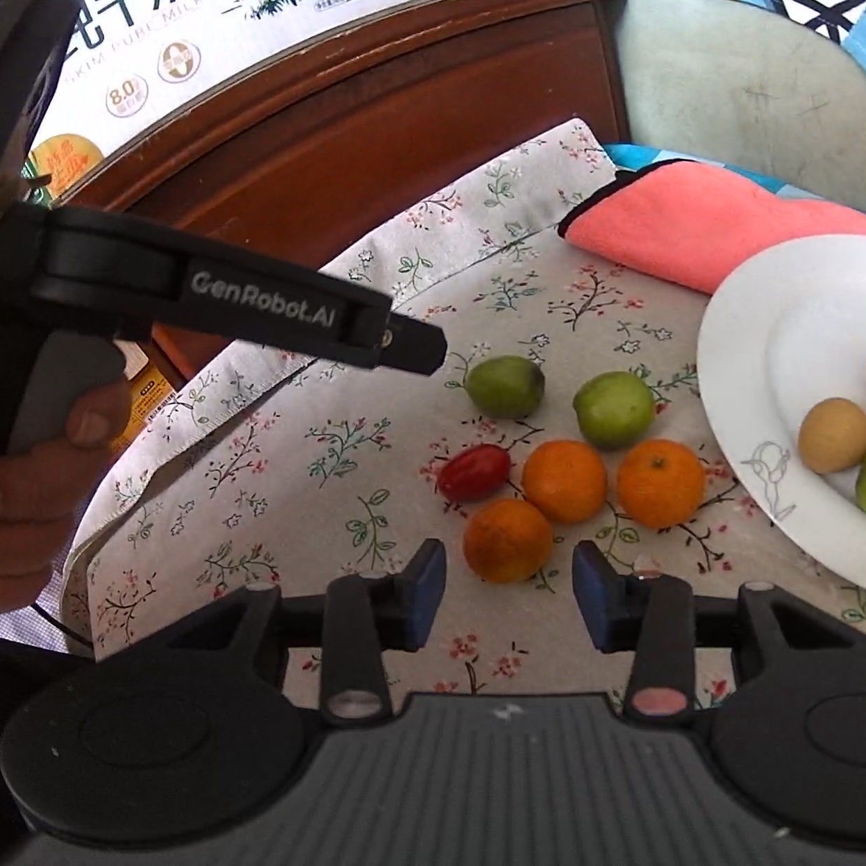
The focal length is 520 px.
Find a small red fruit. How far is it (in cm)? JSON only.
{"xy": [474, 472], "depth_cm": 20.3}
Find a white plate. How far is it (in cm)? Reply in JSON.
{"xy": [742, 325], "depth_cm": 21.5}
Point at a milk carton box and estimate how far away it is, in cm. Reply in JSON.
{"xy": [250, 47], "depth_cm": 24.9}
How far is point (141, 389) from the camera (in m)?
0.414
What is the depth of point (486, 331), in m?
0.280
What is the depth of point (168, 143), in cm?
21.4
